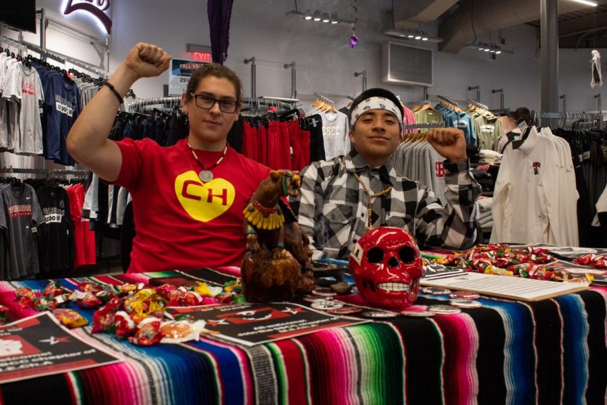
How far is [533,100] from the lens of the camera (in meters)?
9.82

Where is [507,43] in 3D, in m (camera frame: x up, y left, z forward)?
(2.94, -3.77, 9.72)

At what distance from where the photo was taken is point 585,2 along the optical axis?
18.9 ft

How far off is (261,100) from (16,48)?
2.24 m

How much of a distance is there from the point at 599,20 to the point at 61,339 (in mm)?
10855

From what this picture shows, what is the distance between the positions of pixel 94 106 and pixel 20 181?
341 centimetres

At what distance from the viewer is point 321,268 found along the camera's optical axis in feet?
3.84

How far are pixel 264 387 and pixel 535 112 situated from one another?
3.99 m

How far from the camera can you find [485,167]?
4.27 m

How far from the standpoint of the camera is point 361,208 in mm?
1901

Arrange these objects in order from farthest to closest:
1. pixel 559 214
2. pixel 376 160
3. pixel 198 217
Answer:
pixel 559 214
pixel 376 160
pixel 198 217

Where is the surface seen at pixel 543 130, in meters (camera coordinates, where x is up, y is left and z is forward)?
(0.51, -1.71, 3.73)

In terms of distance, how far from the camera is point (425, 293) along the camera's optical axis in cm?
106

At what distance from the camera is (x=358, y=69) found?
320 inches

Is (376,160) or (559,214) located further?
(559,214)

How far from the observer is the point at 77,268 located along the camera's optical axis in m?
5.63

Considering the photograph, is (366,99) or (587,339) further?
(366,99)

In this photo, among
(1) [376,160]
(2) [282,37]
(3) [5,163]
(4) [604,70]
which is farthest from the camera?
(4) [604,70]

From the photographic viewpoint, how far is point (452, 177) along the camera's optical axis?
5.48 ft

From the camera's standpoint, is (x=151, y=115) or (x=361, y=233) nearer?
(x=361, y=233)

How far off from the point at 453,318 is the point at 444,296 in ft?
0.64

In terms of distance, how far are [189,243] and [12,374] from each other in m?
1.07

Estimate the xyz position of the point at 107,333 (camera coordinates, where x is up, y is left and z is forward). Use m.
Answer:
(-0.19, 0.28, 0.74)
